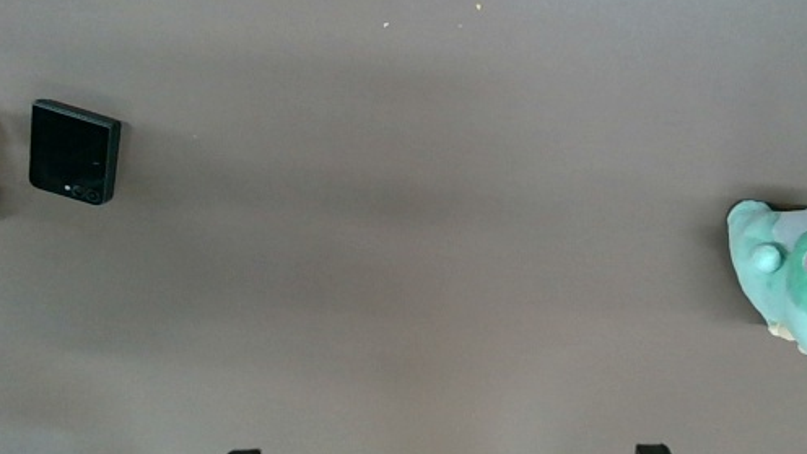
* **the phone range from camera:** 56.9 cm
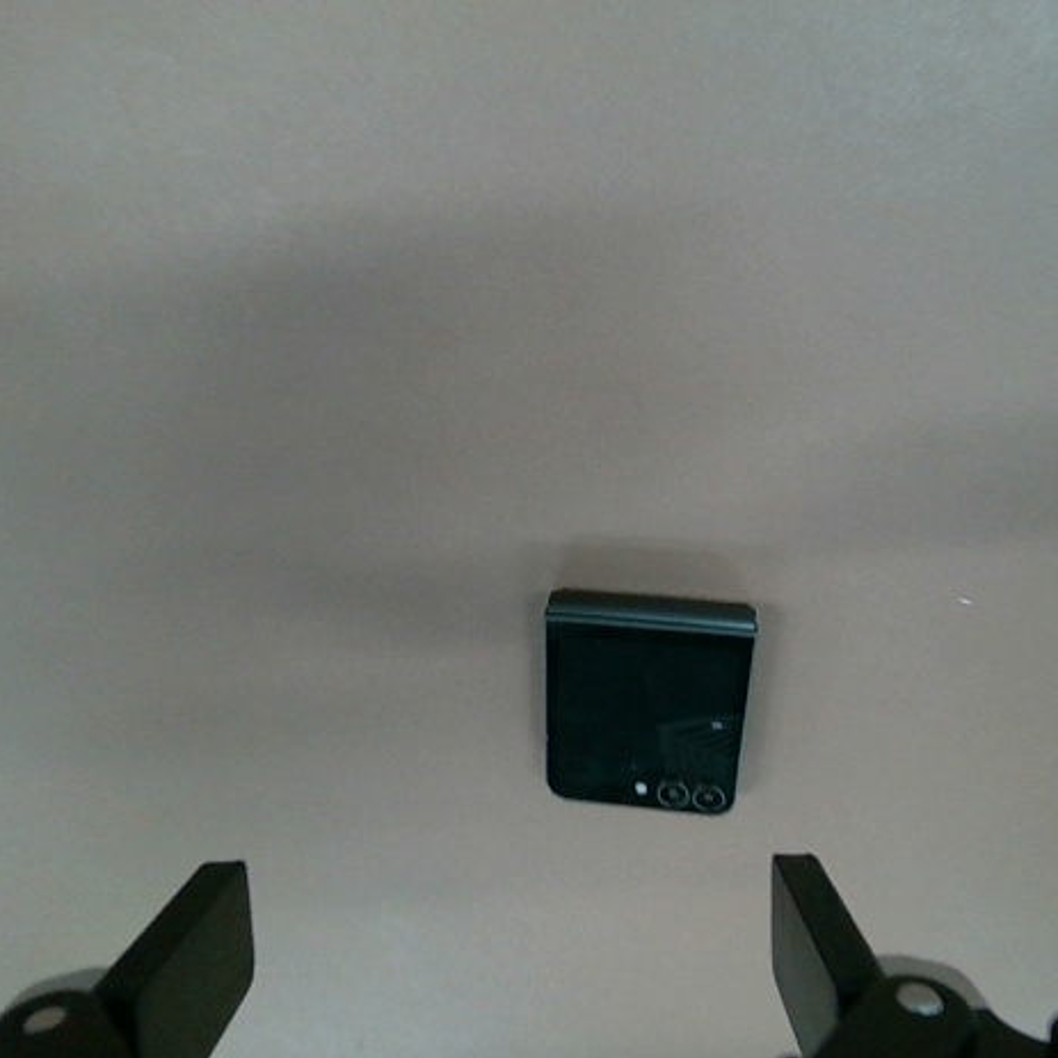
* **the small black phone range from camera:** 30.6 cm
